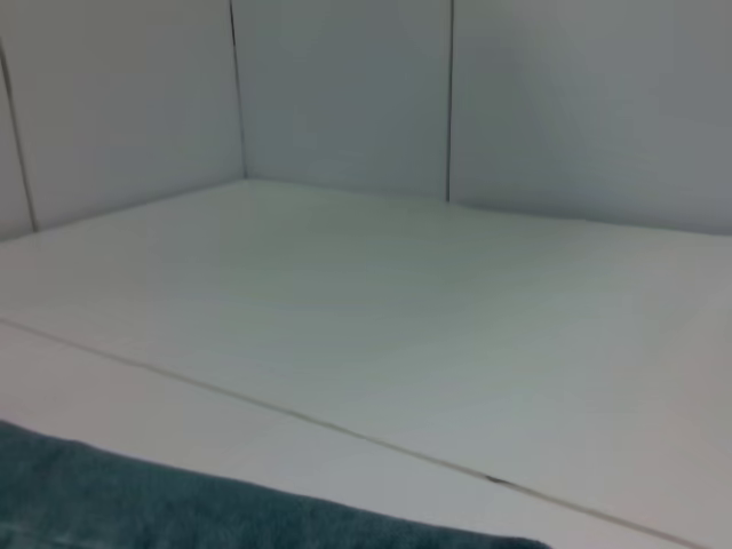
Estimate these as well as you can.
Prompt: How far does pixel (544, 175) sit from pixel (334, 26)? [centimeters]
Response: ~34.5 cm

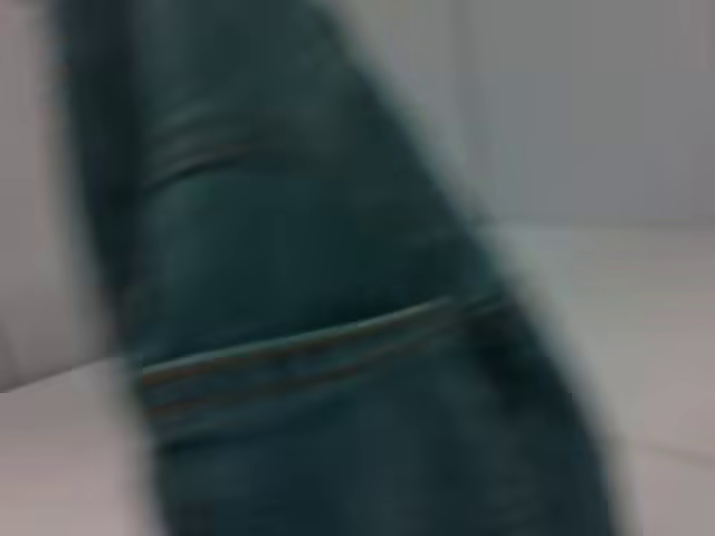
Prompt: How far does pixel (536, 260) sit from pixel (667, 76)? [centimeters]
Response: ~26.6 cm

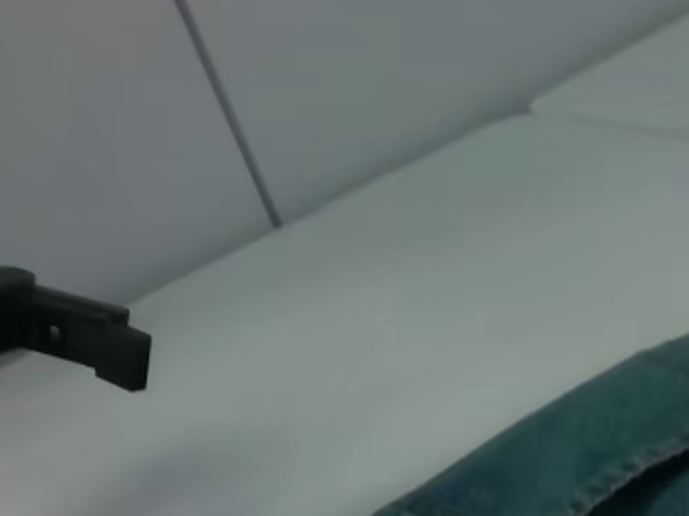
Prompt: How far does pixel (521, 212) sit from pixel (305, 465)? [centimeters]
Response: ~24.9 cm

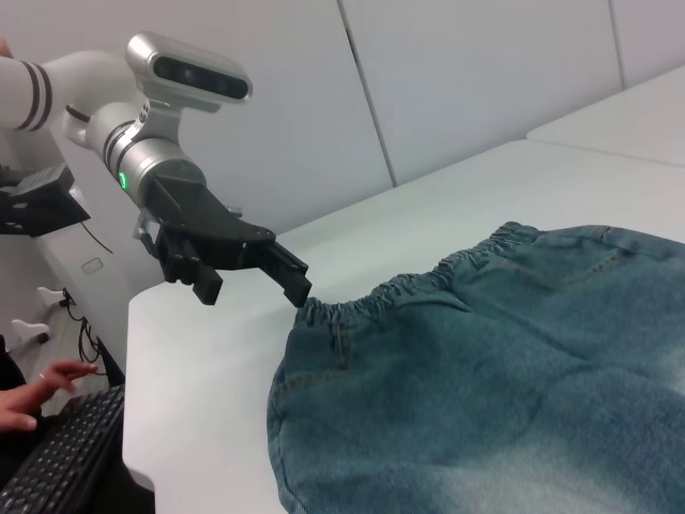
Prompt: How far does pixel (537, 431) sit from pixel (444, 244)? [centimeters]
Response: ~32.5 cm

